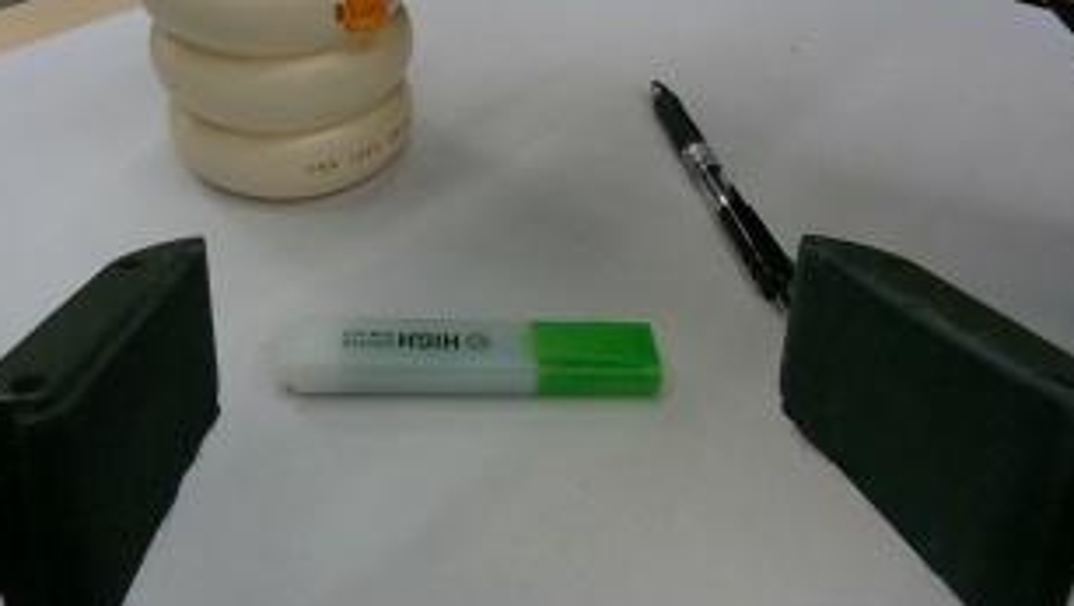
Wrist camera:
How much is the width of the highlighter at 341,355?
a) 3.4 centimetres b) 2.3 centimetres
b
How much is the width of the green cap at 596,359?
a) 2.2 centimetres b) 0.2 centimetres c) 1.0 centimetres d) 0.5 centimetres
a
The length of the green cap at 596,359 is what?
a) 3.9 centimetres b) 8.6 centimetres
a
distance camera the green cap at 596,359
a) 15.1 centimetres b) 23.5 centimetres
b
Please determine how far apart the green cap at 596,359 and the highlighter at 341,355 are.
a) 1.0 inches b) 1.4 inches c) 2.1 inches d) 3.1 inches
d
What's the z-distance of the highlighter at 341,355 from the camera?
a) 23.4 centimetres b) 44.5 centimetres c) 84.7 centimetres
a
